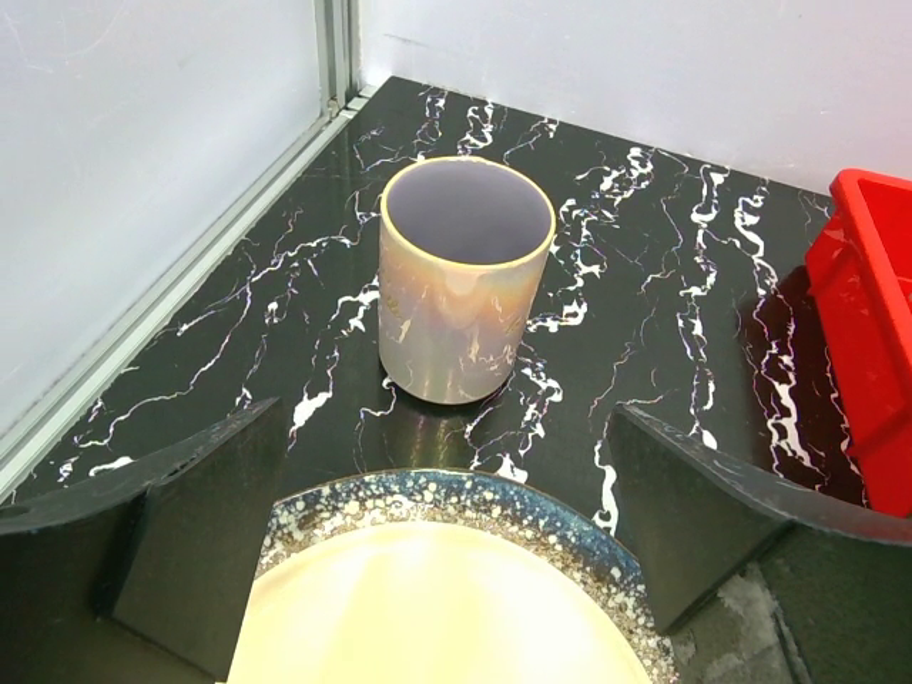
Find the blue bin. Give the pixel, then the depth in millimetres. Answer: No blue bin in view, so I can't say.
Check whether the camera can see a speckled grey plate. Reply YES or NO. Answer: YES.
Give the pixel coordinates of a mauve cup. Answer: <463, 278>
What's the distance to the black marble table at pixel <641, 242> from the camera position, in millimetres? Reply in plain English. Answer: Somewhere near 456mm.
Where in the image can you see the pale cream plate? Answer: <443, 614>
